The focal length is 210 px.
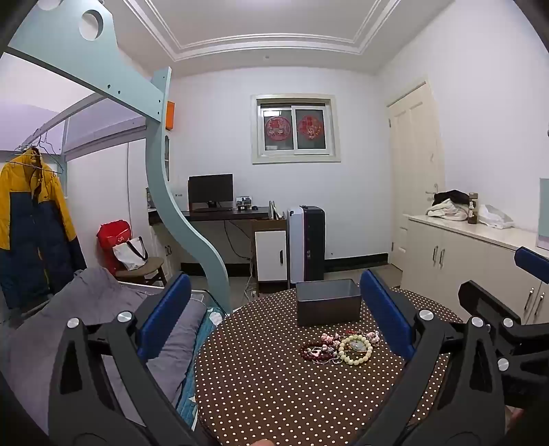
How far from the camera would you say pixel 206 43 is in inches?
66.03

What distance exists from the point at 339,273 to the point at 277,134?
5.873 feet

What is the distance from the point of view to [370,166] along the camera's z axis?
238.0 cm

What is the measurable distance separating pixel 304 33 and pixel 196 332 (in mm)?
2687

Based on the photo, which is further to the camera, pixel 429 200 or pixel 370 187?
pixel 370 187

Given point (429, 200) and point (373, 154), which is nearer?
point (429, 200)

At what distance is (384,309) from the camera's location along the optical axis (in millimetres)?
81

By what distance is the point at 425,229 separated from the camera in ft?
3.805

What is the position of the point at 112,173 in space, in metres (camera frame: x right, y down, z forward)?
(-1.506, -0.367, 1.514)

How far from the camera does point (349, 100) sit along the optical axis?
2.301 meters

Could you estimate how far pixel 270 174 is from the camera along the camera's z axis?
7.779 ft

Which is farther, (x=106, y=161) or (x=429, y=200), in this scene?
(x=429, y=200)

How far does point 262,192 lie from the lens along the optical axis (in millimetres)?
2380

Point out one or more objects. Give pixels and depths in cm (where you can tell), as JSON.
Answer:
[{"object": "monitor", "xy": [211, 192], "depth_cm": 225.3}, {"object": "cream bead bracelet", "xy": [356, 350]}, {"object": "brown polka-dot cloth", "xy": [275, 384], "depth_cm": 25.0}, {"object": "open dark grey box", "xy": [328, 301], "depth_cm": 40.1}]

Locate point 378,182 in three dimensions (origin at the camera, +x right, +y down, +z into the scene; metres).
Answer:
(1.267, -0.377, 2.394)

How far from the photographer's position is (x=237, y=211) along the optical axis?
2.054 metres

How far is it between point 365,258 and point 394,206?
75.9 cm

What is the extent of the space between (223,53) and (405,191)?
257.0 cm
